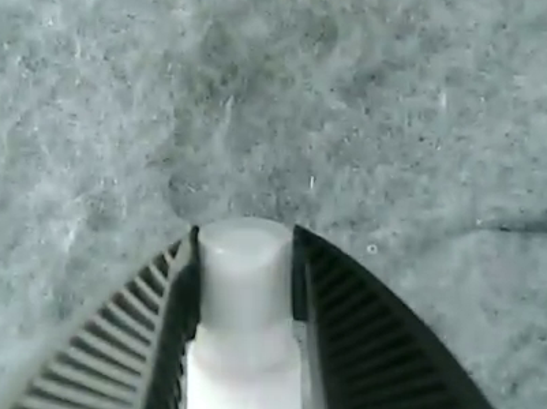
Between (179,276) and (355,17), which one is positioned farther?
(355,17)

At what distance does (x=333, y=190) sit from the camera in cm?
16.6

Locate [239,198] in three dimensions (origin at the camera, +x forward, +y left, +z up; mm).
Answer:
(168, 9, 2)

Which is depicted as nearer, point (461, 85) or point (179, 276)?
point (179, 276)

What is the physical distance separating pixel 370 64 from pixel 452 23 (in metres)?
0.025

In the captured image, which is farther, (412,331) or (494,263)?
(494,263)

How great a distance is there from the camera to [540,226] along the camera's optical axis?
0.166 metres

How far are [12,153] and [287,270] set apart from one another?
0.090m

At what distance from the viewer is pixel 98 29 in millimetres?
166

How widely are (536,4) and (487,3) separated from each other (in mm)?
13

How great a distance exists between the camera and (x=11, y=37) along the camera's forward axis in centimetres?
16.8

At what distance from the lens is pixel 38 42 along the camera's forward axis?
0.167m

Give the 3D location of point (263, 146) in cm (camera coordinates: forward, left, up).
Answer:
(16.6, 0.3, 1.6)

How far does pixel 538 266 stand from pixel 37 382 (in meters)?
0.131

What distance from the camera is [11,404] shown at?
8.6 cm

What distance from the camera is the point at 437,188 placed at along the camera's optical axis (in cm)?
16.5

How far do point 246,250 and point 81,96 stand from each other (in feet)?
0.245

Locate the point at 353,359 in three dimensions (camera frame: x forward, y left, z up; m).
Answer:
(0.095, -0.012, -0.024)

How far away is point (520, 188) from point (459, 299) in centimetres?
3.4

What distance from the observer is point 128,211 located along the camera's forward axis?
0.170 meters

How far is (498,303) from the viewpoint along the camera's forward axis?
0.550 feet
